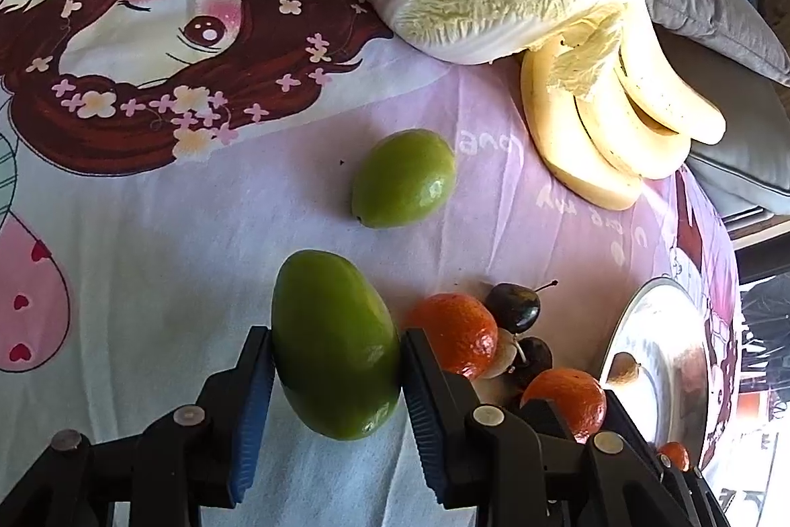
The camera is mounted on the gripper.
If the tangerine at x=460, y=328 were packed so it is in the same image column as the green oval fruit at x=333, y=328, would that mean pushing it right?
No.
If someone denied that the green oval fruit at x=333, y=328 is nearer the camera than the tangerine at x=460, y=328, would they be right or wrong?
Wrong.
Towing the green oval fruit at x=333, y=328 and the tangerine at x=460, y=328 away from the lens together, is the tangerine at x=460, y=328 the trailing one?
No.
Would a robot be mistaken if it reported that the tangerine at x=460, y=328 appears left of the green oval fruit at x=333, y=328 in the camera image?
Yes.
